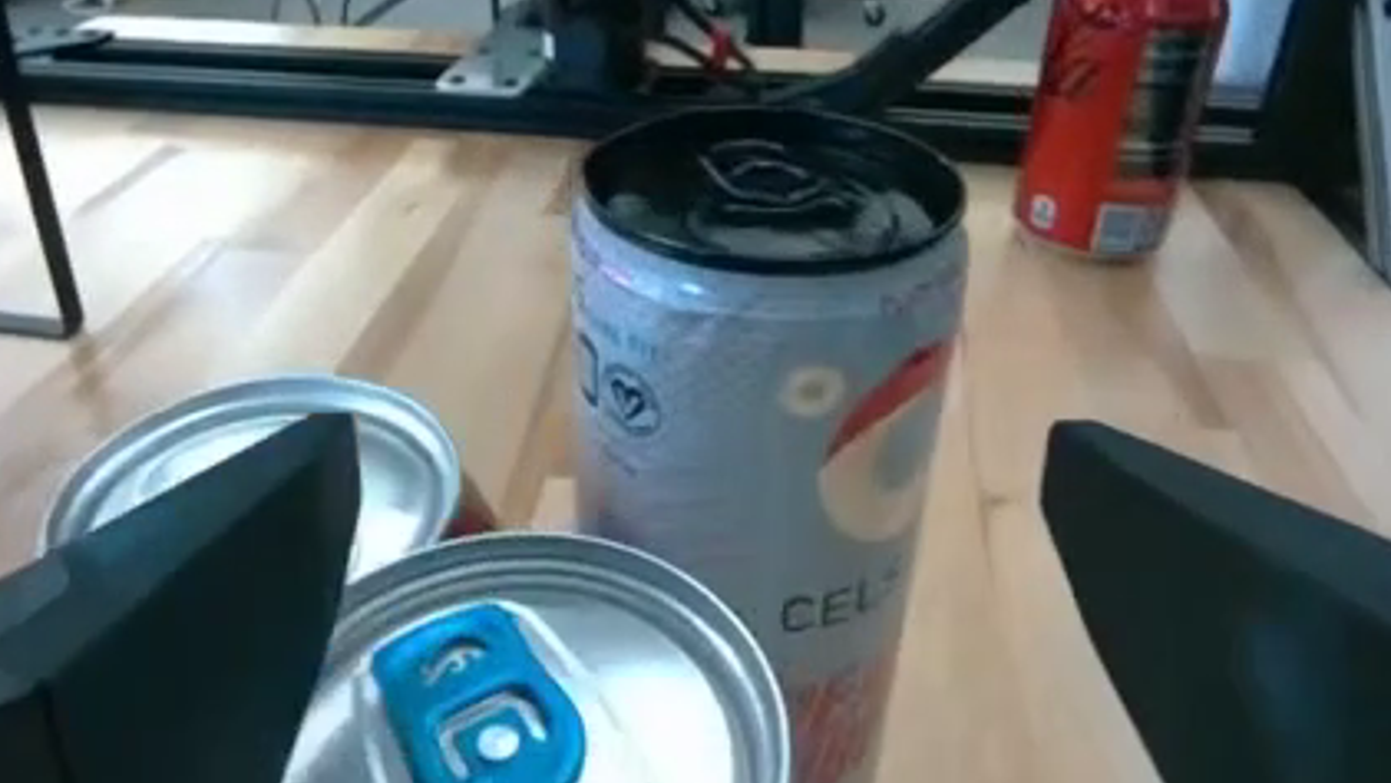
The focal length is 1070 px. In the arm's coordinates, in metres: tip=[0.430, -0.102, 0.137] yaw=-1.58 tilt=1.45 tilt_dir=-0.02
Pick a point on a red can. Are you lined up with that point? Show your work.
Red can: pixel (1138, 4)
Where the gripper would land if it went straight down: (685, 665)
Error right in the picture: about 0.193 m
Error up in the picture: about 0.318 m
Picture right, in the arm's axes = (cos(yaw), sin(yaw)) = (cos(-1.58), sin(-1.58)) = (-0.009, -1.000)
Picture up, in the arm's axes = (-sin(yaw), cos(yaw)) = (1.000, -0.009)
Move = error right * picture right + error up * picture up = 0.193 * (-0.009, -1.000) + 0.318 * (1.000, -0.009) = (0.316, -0.196) m
Target = tip + move = (0.430, -0.102) + (0.316, -0.196) = (0.746, -0.298) m
Length of the move = sqrt(0.316^2 + (-0.196)^2) = 0.372 m
Lined up (within 0.02 m)? 0.372 >= 0.02, so no
